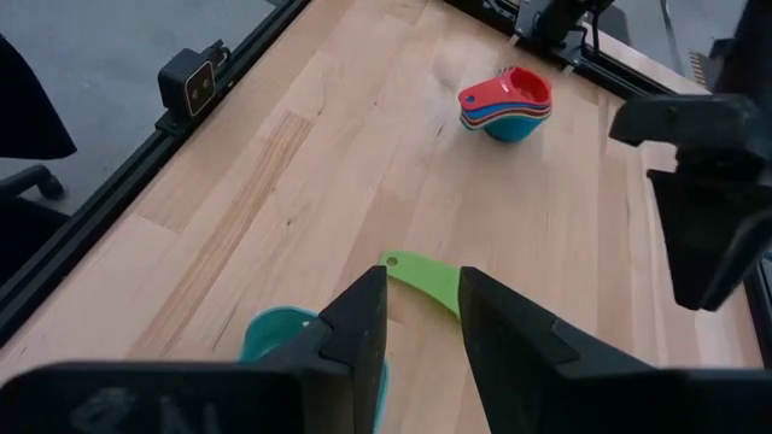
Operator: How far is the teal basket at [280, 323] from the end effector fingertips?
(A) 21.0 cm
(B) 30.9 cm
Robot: A
